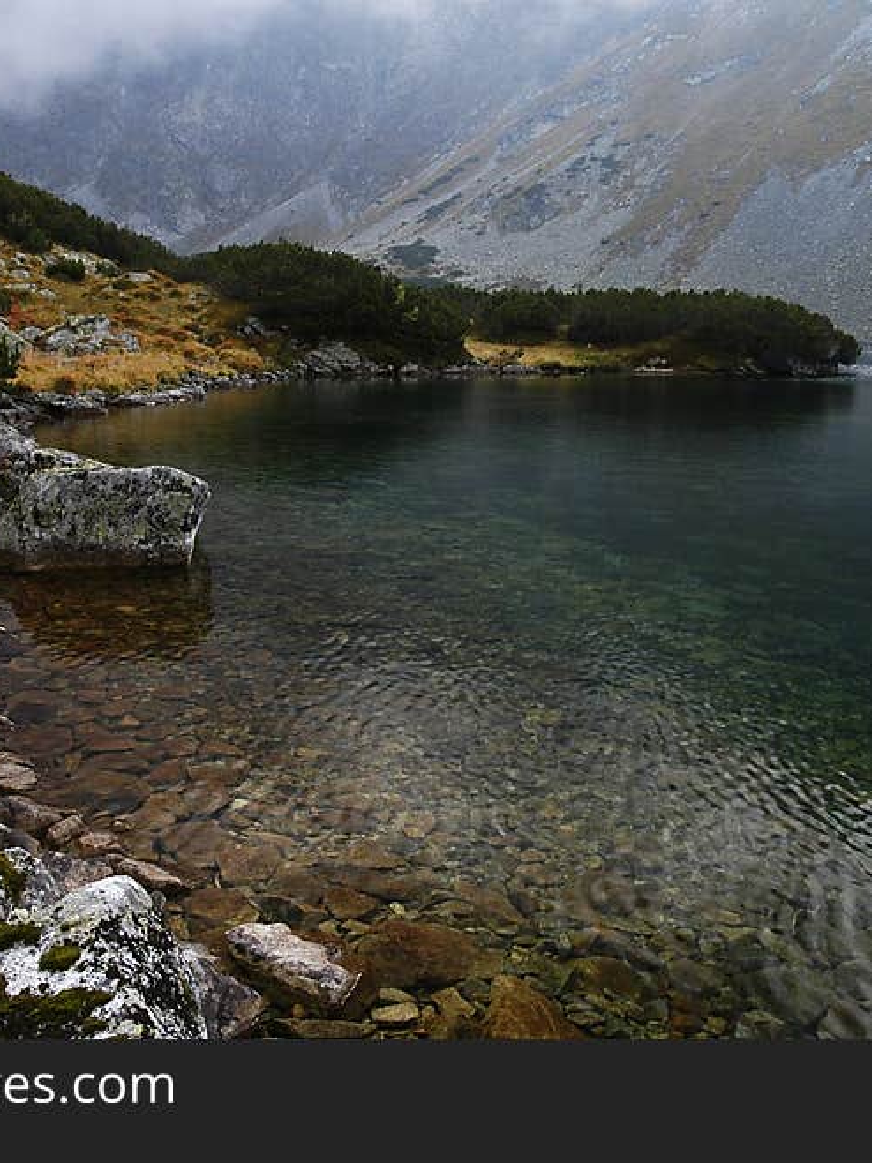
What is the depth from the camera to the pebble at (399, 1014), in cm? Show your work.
Edges: (369, 1018), (421, 1011)
Physical size parallel to the image plane ~ 36.2 cm
Size in the image = sqrt((421 - 369)**2 + (1018 - 1011)**2) = 52 px
Focal length ~ 810 px
Depth = focal length * physical size / size in the image = 810 * 36.2 / 52 = 563.9 cm
